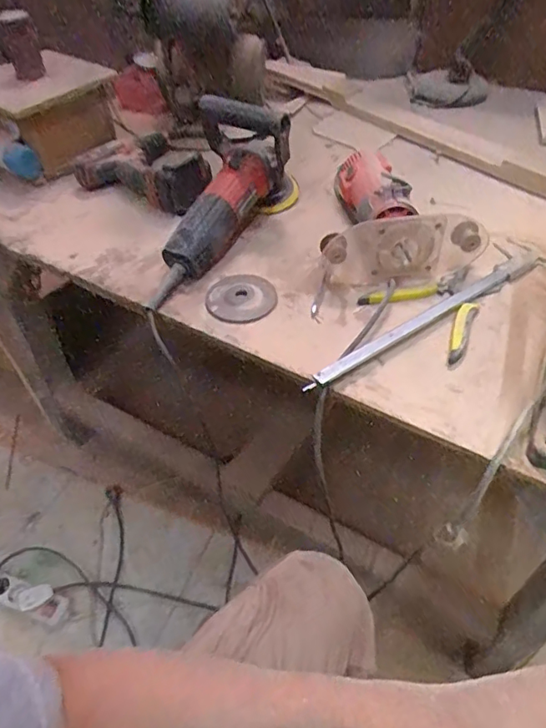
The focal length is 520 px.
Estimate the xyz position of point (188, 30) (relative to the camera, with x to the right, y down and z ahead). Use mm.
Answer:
(-128, -505, 793)

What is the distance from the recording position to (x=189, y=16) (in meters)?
0.772

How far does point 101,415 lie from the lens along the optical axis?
4.420 ft

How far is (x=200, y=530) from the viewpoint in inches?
46.35

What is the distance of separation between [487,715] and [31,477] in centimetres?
132.1

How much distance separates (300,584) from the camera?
537mm

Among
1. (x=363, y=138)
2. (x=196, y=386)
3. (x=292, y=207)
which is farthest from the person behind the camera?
(x=196, y=386)

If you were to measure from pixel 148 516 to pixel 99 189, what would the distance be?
73.0 cm

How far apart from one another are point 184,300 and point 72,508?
31.44 inches

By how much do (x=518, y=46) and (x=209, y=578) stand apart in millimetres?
1178

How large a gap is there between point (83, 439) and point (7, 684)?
3.728ft

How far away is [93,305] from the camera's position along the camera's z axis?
1.210m

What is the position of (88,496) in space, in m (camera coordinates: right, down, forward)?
(-0.443, 0.317, 1.256)

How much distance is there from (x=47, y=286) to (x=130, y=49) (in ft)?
1.758

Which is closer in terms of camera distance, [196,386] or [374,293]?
[374,293]

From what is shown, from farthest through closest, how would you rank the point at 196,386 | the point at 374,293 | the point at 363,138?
the point at 196,386 → the point at 363,138 → the point at 374,293

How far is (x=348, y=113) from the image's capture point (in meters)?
1.015

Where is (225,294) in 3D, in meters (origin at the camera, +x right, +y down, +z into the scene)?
(-0.058, -0.086, 0.649)

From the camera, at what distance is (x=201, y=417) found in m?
1.199

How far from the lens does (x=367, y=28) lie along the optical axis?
1073 millimetres

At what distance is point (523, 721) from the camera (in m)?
0.205

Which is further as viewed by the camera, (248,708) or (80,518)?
(80,518)

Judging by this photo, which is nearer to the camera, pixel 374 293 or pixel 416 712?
pixel 416 712
